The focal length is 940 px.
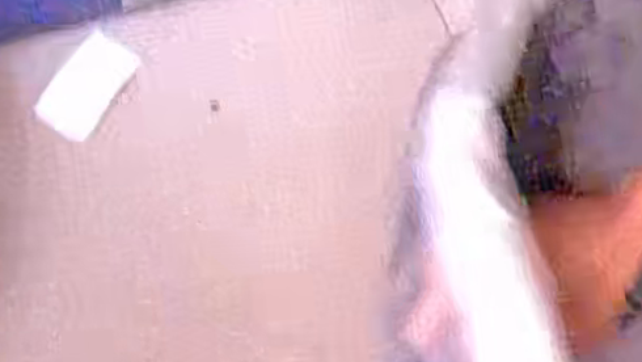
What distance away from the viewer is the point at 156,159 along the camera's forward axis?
3.363 ft

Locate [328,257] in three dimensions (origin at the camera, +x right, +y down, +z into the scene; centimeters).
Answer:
(0.8, 8.5, 105.4)

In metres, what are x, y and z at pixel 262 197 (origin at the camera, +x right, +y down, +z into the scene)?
(-0.065, 0.018, 1.050)

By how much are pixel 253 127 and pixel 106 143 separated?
161mm

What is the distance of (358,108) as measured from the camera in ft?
3.48

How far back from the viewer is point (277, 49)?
104.1 centimetres

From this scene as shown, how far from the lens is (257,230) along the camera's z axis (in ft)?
3.44

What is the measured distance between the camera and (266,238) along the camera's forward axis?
1.05m

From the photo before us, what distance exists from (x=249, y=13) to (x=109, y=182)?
0.781 ft

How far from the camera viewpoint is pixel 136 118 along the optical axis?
1.01 metres

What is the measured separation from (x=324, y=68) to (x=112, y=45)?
0.23 metres

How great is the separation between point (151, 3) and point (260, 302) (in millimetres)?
342

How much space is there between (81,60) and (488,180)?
25.70 inches

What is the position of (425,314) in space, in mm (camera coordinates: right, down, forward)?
(53, 68, 488)

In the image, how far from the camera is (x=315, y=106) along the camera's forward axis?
105.2cm

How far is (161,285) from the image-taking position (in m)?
1.01

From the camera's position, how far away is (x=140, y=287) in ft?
3.31

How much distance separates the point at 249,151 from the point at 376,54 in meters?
0.18
